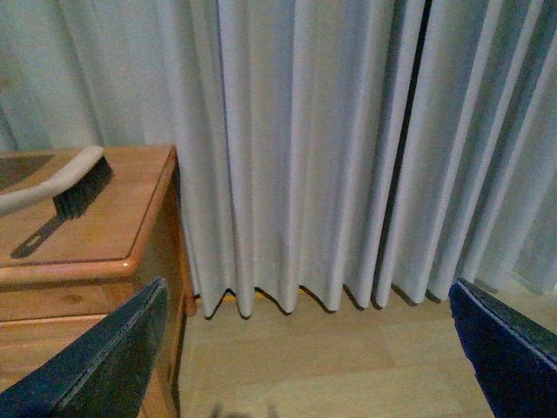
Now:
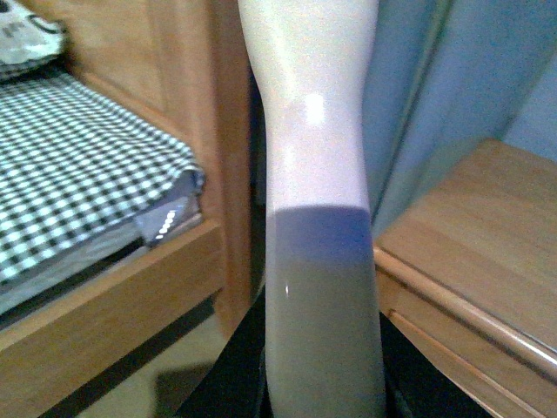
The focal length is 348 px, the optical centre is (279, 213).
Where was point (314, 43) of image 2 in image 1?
out of view
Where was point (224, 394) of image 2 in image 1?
on the gripper
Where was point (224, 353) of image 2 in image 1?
on the gripper
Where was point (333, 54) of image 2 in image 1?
out of view
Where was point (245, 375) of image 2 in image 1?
on the gripper
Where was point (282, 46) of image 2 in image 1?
out of view
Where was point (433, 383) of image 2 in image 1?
on the gripper
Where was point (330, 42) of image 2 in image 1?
out of view
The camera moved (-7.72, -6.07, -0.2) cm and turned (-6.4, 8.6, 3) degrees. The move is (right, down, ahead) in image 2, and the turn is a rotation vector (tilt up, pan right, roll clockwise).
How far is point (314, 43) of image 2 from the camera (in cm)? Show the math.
Same point in image 1: out of view, so can't triangulate
Estimated depth ≈ 9.0 cm
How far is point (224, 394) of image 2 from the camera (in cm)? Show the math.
Same point in image 1: it moves with the camera, so can't triangulate
Estimated depth ≈ 6.4 cm
